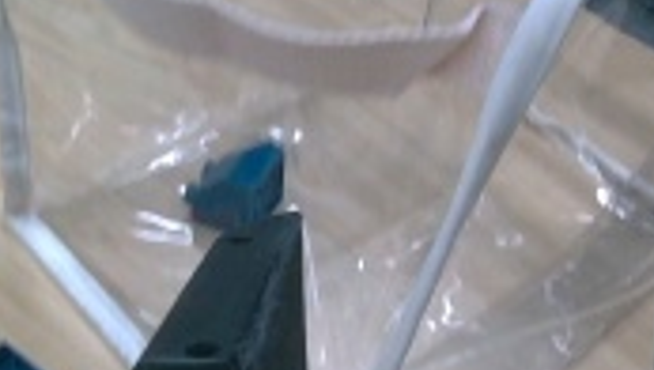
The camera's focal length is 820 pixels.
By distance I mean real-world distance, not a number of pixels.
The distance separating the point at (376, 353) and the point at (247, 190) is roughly 0.09 meters.
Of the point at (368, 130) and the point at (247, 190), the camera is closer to the point at (247, 190).
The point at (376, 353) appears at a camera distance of 0.32 meters.
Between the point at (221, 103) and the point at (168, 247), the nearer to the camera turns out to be the point at (168, 247).
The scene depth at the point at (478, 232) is 0.37 meters.
